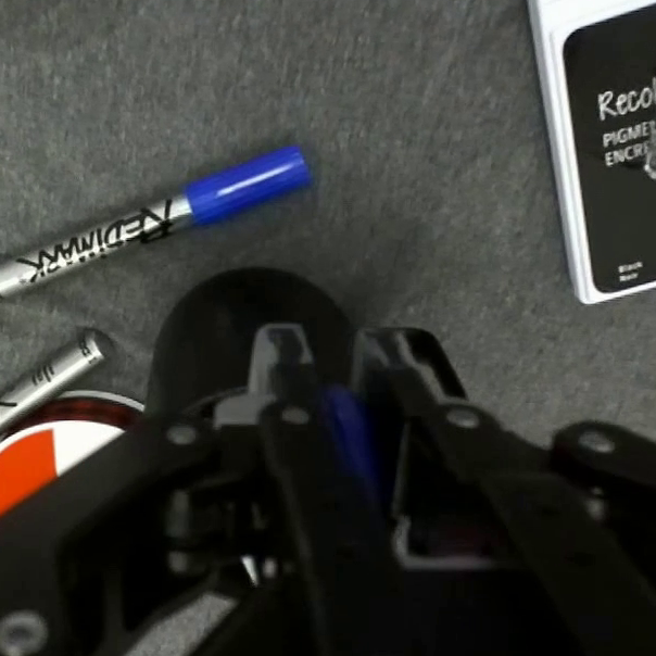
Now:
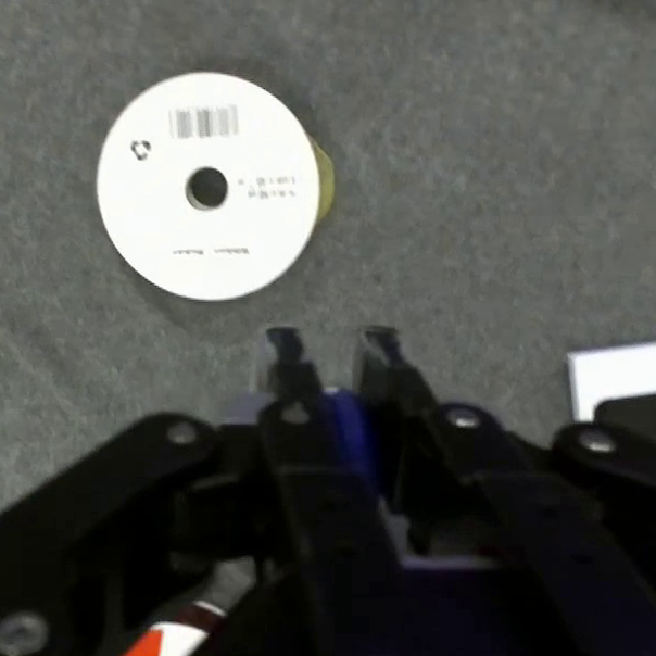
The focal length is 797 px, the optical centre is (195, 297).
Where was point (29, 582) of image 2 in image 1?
on the gripper
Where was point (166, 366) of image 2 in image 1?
out of view
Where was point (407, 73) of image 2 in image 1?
out of view
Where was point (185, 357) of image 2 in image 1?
[13, 79]
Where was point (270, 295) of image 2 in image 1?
out of view
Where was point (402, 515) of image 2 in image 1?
on the gripper
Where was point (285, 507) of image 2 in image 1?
on the gripper
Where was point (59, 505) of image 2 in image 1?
on the gripper
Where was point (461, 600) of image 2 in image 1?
on the gripper
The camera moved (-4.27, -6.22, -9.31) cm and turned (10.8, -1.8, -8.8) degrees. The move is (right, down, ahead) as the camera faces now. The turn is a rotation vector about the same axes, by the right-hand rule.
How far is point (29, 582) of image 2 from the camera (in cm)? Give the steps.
Same point in image 1: it moves with the camera, so can't triangulate
Depth by eye ≈ 8.9 cm
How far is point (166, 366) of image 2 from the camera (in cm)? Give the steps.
Same point in image 1: out of view, so can't triangulate
Depth by eye ≈ 39.8 cm
